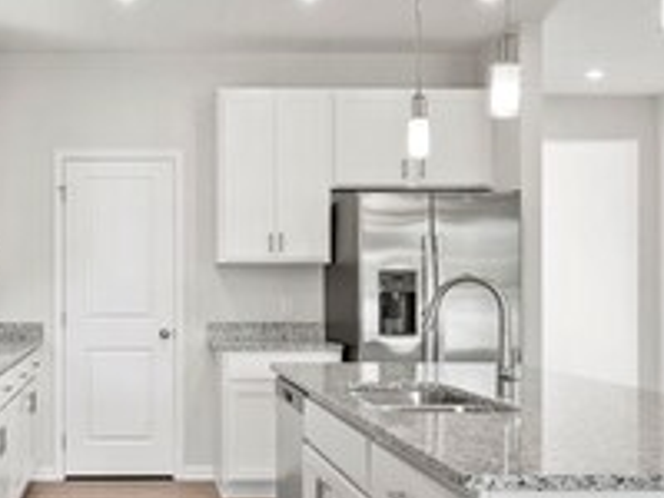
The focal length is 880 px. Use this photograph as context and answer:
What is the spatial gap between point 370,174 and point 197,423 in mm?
1843

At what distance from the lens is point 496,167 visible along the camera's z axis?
17.9ft

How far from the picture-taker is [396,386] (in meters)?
3.02

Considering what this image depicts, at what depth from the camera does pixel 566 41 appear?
5938mm

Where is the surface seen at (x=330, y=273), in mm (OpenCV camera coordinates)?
(-60, 155, 5391)

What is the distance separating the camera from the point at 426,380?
307 cm

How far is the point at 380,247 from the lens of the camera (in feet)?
16.0

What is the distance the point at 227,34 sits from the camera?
16.8 feet

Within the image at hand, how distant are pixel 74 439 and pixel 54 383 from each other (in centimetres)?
37

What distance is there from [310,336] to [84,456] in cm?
158

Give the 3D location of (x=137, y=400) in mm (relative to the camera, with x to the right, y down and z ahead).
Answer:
(-1227, 942, 5302)

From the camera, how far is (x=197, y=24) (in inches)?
192

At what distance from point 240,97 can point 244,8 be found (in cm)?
66

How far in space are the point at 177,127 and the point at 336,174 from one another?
104 centimetres

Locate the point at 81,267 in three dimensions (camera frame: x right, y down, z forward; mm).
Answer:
(-1578, 115, 5265)

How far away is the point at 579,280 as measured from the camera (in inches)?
304

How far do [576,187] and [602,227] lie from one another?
0.38m

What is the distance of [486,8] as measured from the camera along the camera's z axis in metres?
4.93
